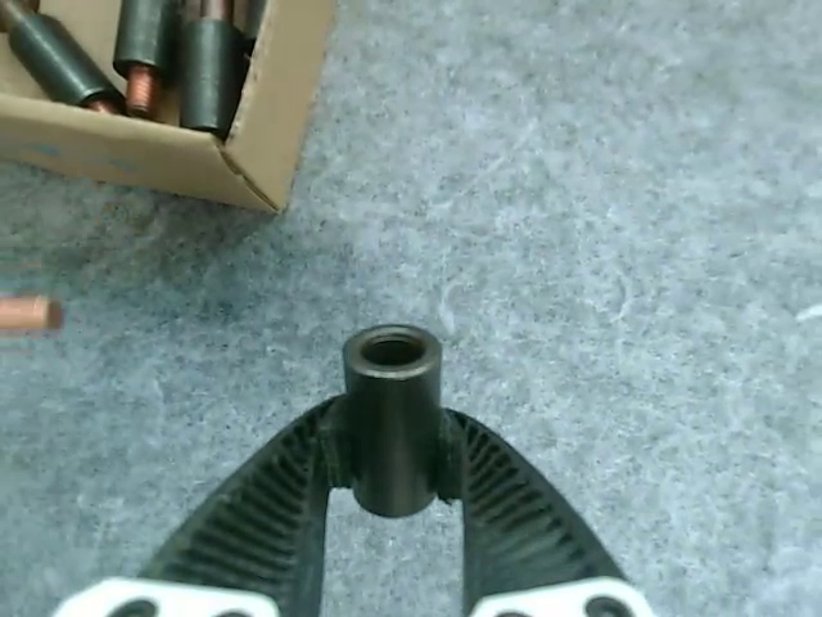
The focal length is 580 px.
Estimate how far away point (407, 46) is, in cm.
18.4
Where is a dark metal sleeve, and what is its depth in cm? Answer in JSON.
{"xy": [392, 414], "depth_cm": 10.7}
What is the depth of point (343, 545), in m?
0.167
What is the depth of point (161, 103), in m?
0.182
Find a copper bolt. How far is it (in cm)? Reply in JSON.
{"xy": [144, 89], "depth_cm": 17.4}
